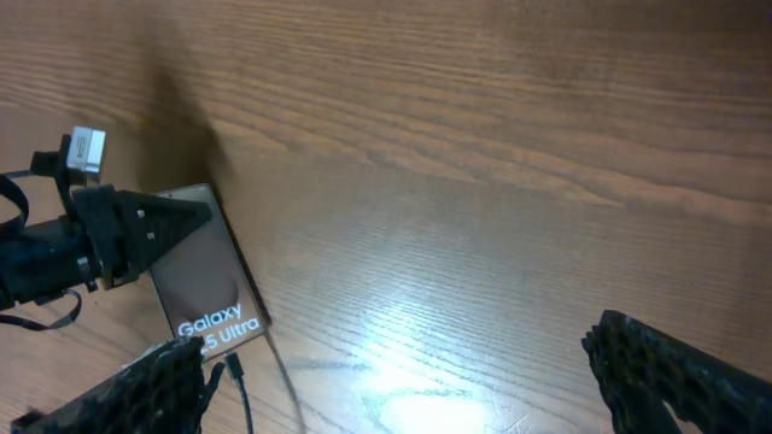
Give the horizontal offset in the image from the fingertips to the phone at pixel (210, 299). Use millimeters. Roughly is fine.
166 mm to the left
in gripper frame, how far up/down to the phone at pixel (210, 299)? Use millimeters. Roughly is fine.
156 mm down
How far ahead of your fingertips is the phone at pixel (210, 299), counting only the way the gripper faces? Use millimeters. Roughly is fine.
232 mm
